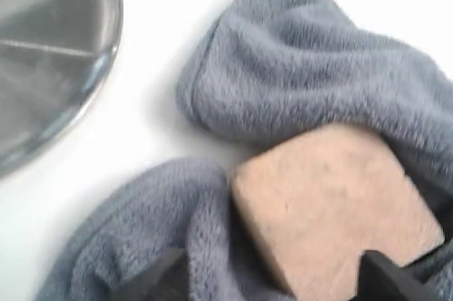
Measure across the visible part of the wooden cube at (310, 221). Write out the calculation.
Physical span ~ 8.2 cm
Edge pixels: (260, 252), (402, 167)
Span in pixels = sqrt((402 - 260)**2 + (252 - 167)**2) = 165 px
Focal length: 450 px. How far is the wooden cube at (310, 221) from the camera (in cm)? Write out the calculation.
Depth = focal length * physical span / span in pixels = 450 * 8.2 / 165 = 22.4 cm
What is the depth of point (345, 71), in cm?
24.4
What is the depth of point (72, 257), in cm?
24.3
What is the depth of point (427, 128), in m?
0.212
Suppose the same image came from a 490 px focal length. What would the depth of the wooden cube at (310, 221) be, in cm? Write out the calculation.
Depth = focal length * physical span / span in pixels = 490 * 8.2 / 165 = 24.4 cm
